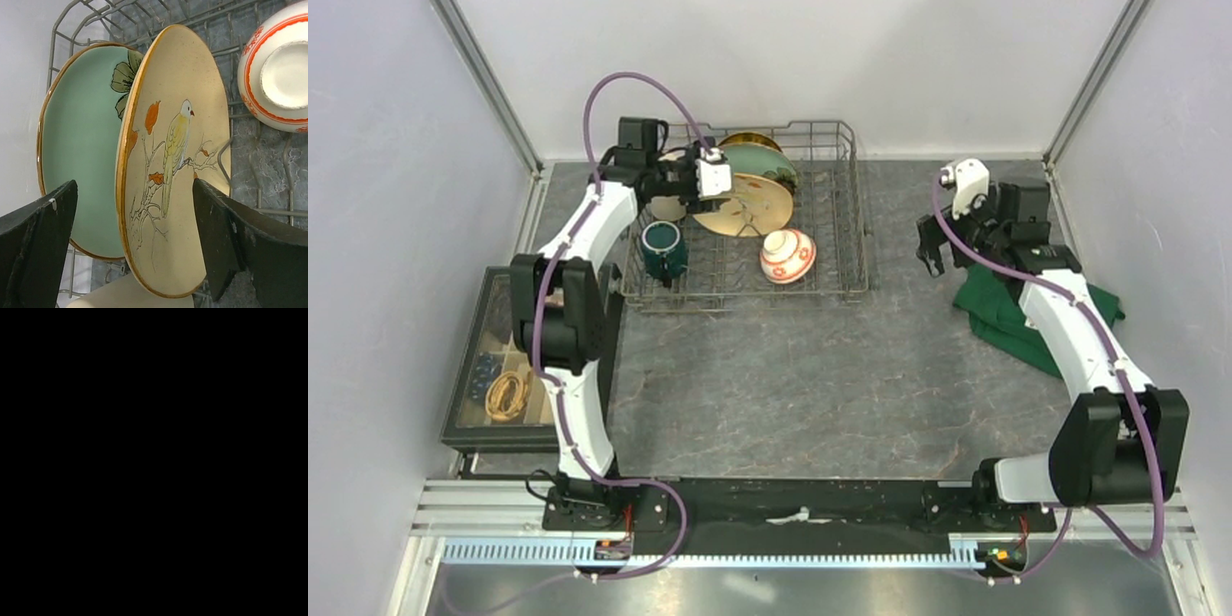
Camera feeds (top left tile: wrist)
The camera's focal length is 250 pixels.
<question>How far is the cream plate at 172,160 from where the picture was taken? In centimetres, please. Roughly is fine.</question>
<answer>21 cm</answer>
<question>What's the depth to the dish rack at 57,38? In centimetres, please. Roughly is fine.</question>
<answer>38 cm</answer>
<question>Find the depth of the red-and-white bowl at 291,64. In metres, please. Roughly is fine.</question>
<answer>0.20 m</answer>
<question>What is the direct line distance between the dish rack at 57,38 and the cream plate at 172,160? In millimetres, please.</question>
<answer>300 mm</answer>
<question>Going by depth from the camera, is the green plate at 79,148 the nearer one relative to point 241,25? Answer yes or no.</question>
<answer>yes</answer>
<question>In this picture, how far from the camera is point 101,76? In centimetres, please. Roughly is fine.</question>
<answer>22 cm</answer>
